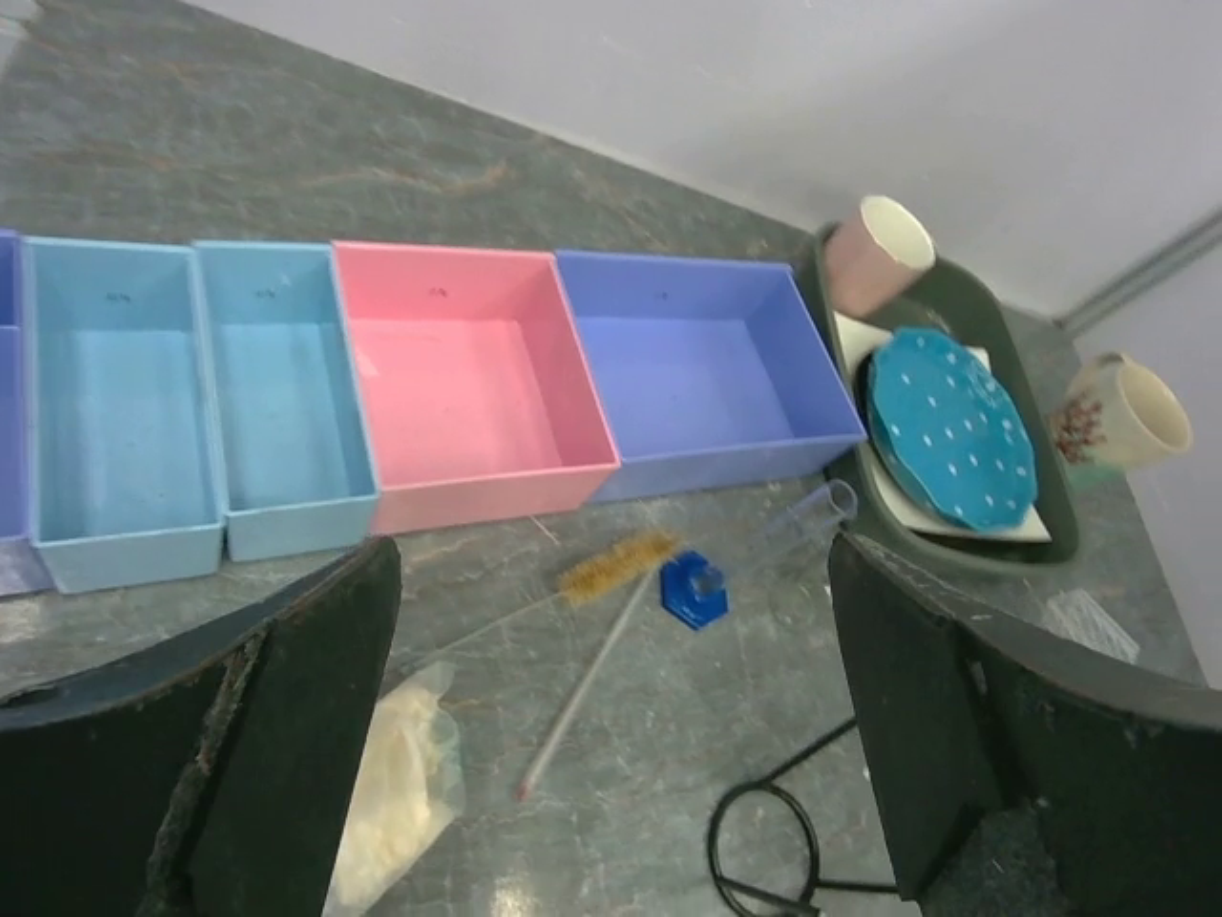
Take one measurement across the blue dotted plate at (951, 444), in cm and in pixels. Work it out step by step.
Actual size ~ 19.4 cm
Opposite edges: (878, 349), (1020, 520)
Size in pixels = sqrt((1020 - 878)**2 + (520 - 349)**2) = 222 px
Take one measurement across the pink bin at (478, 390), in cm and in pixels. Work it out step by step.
Actual size ~ 17.9 cm
Opposite edges: (462, 249), (498, 518)
Size in pixels = sqrt((498 - 462)**2 + (518 - 249)**2) = 271 px
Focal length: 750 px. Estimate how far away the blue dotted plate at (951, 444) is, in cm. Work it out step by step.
Distance = focal length * actual size / size in pixels = 750 * 19.4 / 222 = 65.5 cm
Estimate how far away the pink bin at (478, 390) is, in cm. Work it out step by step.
Distance = focal length * actual size / size in pixels = 750 * 17.9 / 271 = 49.5 cm
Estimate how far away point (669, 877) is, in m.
0.440
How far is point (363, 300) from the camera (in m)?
0.503
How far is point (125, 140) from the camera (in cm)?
50.9
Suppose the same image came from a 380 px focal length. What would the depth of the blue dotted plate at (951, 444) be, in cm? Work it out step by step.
Distance = focal length * actual size / size in pixels = 380 * 19.4 / 222 = 33.2 cm
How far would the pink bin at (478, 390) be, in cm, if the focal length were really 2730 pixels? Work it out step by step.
Distance = focal length * actual size / size in pixels = 2730 * 17.9 / 271 = 180.3 cm
